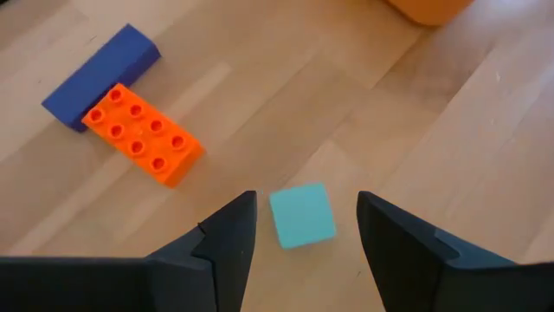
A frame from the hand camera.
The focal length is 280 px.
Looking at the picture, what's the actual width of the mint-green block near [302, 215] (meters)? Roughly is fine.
0.03 m, roughly.
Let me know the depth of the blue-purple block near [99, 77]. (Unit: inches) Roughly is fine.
About 7 in from the camera.
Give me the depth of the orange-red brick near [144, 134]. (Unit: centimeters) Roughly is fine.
About 17 cm.
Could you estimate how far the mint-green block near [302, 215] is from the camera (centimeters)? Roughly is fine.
Its depth is about 15 cm.
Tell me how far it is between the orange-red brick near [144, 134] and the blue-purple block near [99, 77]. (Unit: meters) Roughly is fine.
approx 0.05 m
